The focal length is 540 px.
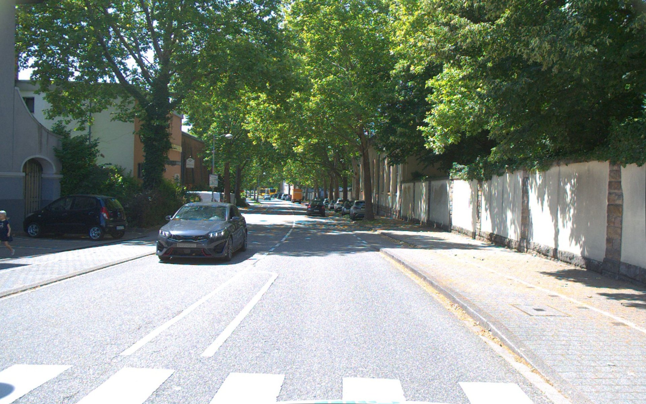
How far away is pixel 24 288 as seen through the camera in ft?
29.9

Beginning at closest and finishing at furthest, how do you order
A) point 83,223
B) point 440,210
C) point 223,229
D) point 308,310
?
point 308,310 → point 223,229 → point 83,223 → point 440,210

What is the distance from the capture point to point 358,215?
42.9m

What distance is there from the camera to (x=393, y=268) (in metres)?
12.8

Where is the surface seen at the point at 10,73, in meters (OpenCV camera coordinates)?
(-11.85, -4.46, 20.28)

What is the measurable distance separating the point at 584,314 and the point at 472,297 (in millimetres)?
1713

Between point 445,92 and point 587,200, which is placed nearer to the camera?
point 587,200

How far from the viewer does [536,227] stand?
1525 centimetres

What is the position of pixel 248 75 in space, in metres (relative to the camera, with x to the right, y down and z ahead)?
(-3.19, -4.69, 21.68)

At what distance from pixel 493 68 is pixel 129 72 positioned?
2320cm

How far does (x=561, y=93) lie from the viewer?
12.3 metres

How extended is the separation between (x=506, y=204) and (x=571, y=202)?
5175mm

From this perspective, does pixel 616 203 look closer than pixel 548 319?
No

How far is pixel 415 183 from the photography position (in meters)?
37.5

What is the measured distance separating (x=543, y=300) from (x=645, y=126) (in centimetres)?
393

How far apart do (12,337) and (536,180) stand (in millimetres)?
12897

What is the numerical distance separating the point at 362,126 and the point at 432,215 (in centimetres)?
710

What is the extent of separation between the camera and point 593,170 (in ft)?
38.7

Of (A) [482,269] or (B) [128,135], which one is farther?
(B) [128,135]

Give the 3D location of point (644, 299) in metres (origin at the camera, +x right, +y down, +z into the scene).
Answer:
(4.76, 1.45, 8.20)

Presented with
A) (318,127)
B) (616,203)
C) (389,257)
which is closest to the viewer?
(616,203)

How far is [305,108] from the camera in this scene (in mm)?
33439

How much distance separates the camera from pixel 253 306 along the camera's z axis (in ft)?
25.9
